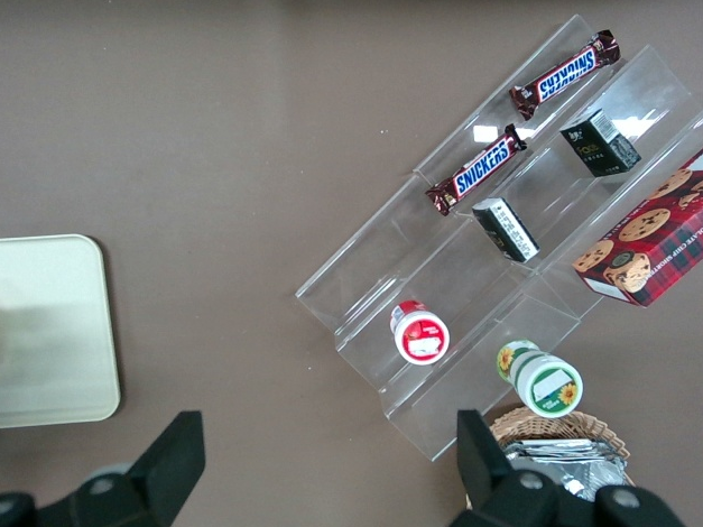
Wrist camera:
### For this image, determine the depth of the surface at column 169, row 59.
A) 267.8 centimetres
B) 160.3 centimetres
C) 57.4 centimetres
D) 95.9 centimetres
C)

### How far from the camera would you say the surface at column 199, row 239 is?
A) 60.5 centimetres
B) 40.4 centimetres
A)

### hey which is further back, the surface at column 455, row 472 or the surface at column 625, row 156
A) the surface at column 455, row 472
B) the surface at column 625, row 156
A)

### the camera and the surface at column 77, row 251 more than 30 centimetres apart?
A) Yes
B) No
A)

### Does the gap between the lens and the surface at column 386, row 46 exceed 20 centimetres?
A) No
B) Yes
B)

